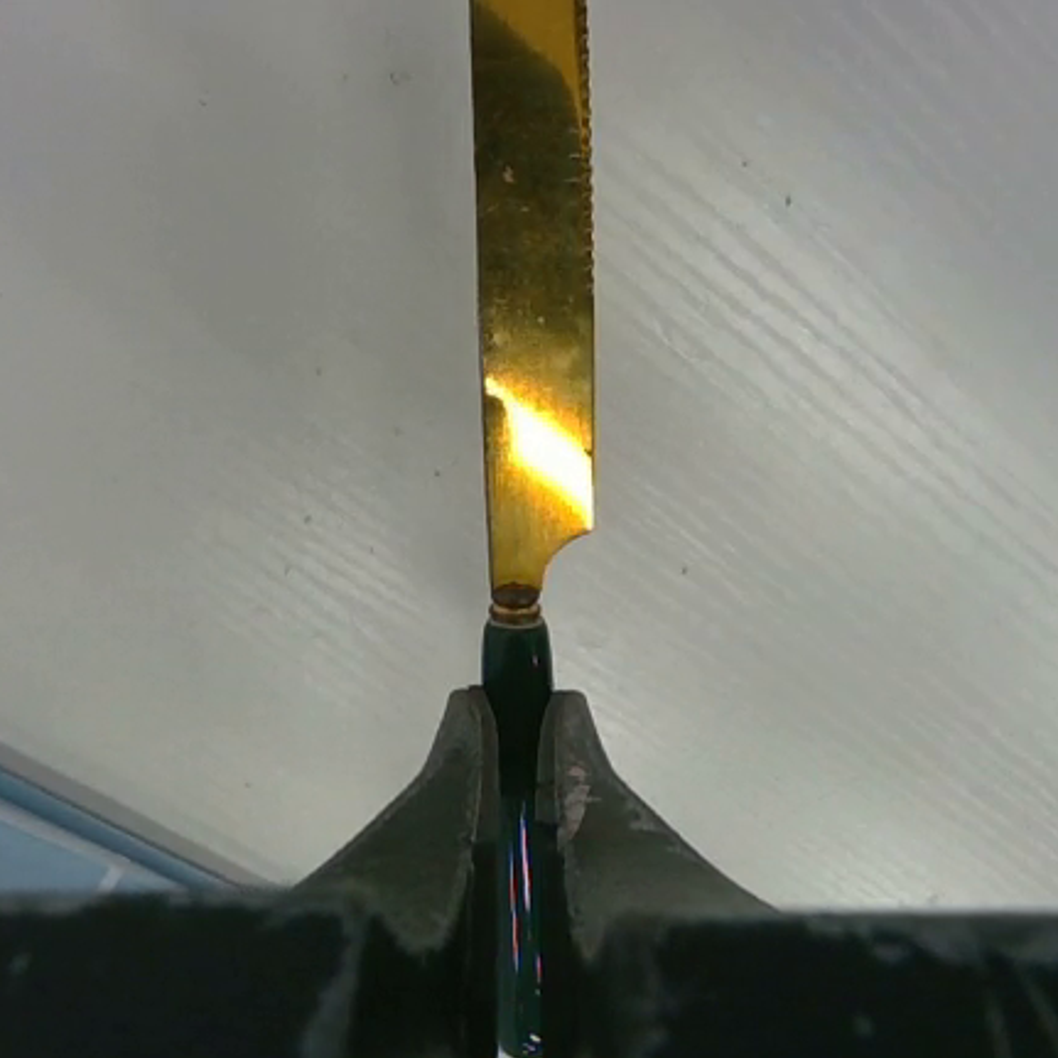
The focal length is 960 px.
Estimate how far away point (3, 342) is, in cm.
17.3
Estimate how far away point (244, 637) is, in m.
0.194
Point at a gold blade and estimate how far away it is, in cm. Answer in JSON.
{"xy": [531, 38], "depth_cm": 11.5}
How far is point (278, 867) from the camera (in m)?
0.215
